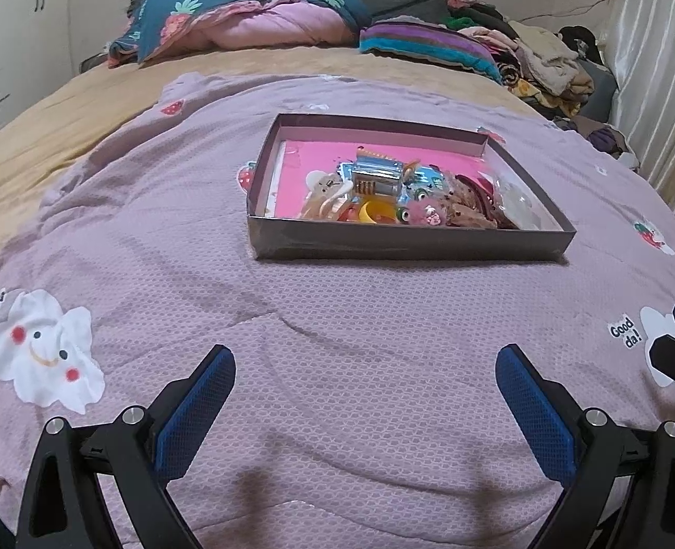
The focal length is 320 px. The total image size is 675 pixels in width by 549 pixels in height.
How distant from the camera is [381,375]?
18.6 cm

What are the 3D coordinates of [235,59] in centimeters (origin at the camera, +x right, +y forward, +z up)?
(-35.7, 85.8, 70.4)

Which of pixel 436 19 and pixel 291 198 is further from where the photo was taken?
pixel 436 19

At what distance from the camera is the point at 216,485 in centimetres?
13.1

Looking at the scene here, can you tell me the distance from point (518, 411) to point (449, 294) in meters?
0.155

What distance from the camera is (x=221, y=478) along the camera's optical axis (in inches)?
5.27

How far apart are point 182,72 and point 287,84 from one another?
19.39 inches

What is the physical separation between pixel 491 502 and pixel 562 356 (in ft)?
0.418

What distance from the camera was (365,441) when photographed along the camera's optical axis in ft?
0.510

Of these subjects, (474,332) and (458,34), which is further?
(458,34)

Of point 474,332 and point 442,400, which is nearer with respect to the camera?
point 442,400

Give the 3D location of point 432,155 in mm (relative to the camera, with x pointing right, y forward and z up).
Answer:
(127, 402, 161)

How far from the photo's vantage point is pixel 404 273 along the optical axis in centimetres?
24.7

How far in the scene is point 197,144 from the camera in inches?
13.84

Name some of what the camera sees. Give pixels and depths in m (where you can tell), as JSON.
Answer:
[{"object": "silvery clear case", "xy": [377, 177]}, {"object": "lilac quilt", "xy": [364, 325], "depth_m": 0.211}, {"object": "folded comforter", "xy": [249, 18], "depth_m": 0.921}, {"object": "jewelry", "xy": [406, 190]}, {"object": "shallow dark cardboard box lid", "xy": [411, 242], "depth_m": 0.240}]

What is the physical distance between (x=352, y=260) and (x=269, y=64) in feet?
2.716

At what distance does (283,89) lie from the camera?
1.730 ft

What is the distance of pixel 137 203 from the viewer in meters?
0.285
